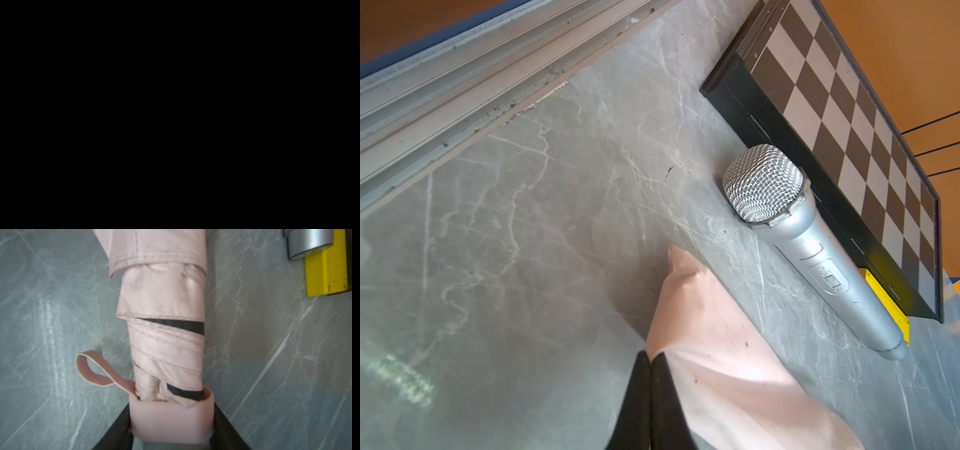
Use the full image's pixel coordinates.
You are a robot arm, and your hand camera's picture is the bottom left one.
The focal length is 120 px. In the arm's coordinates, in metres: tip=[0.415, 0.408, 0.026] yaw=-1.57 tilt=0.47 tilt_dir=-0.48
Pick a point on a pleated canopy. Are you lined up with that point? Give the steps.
Pleated canopy: at (166, 347)
Where the gripper would land: (170, 401)
Gap right in the picture ≈ -0.012 m
Gap up in the picture ≈ 0.048 m
Picture right, in the arm's axes = (cos(yaw), sin(yaw)) = (cos(-1.57), sin(-1.57)) = (0.001, -1.000)
Picture up, in the arm's axes = (-sin(yaw), cos(yaw)) = (1.000, 0.001)
Move = gap right × picture right + gap up × picture up = -0.012 × (0.001, -1.000) + 0.048 × (1.000, 0.001) = (0.048, 0.012) m
Target = tip + move = (0.415, 0.408) + (0.048, 0.012) = (0.463, 0.420) m
Length of the move = √(0.048² + 0.012²) = 0.049 m
Lined up (within 0.02 m)? 0.049 ≥ 0.02, so no
